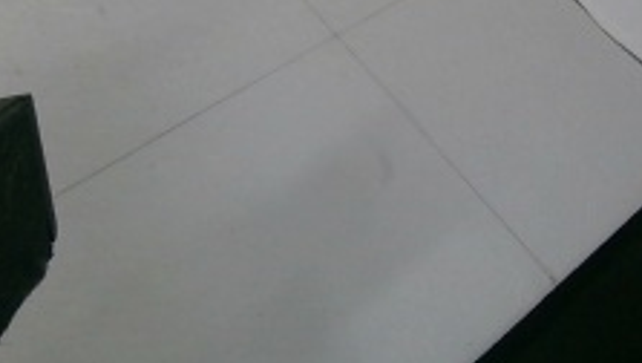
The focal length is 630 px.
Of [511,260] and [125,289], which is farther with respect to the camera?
[511,260]

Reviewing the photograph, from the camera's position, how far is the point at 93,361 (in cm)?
15.7

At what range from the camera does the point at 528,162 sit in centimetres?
20.7

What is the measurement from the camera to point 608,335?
0.679 feet

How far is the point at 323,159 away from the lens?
193 mm

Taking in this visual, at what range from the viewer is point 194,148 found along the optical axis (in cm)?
18.7

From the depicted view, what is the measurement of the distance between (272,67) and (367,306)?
8.3cm

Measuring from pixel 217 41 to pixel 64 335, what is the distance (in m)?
0.102

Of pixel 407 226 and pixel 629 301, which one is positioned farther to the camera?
pixel 629 301

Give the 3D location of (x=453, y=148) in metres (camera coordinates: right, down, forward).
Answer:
(0.043, -0.011, 0.204)

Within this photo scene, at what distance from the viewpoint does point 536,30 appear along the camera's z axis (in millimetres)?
232

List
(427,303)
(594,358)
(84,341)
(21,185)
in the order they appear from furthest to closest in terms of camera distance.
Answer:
1. (594,358)
2. (427,303)
3. (84,341)
4. (21,185)

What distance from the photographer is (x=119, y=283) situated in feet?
0.545

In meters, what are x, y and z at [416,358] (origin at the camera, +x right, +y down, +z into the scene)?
(0.026, 0.049, 0.173)

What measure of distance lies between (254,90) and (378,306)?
78 mm

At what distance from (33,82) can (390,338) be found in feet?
0.426

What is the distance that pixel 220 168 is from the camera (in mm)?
186

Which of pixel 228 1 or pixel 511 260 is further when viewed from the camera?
pixel 228 1

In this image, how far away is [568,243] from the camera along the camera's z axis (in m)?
0.197

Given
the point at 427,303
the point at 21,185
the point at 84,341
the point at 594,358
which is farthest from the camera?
the point at 594,358

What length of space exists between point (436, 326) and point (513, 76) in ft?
0.315

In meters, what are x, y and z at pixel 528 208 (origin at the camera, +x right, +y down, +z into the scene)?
(0.066, 0.009, 0.199)

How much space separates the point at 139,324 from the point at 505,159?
124 mm
